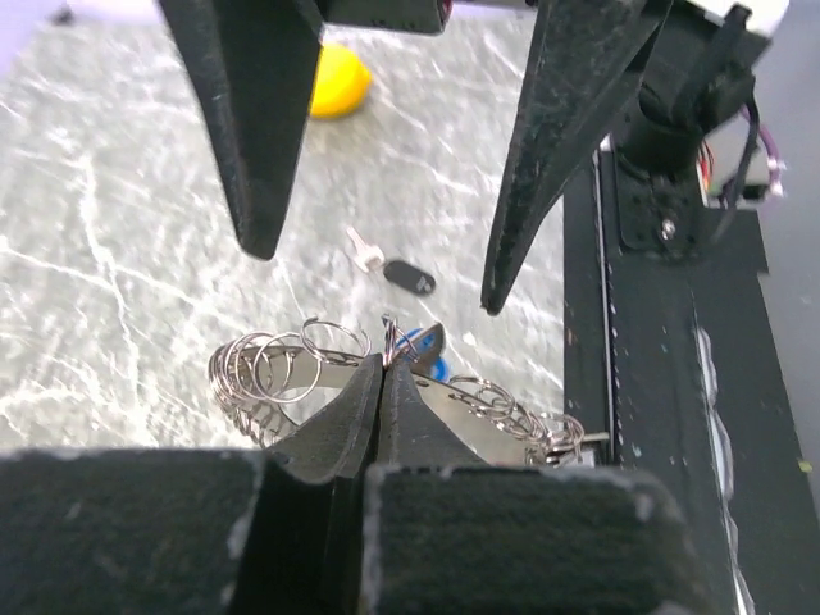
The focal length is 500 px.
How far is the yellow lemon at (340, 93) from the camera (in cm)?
47.8
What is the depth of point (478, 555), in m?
0.030
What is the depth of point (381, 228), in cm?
45.9
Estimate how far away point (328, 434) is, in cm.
8.9
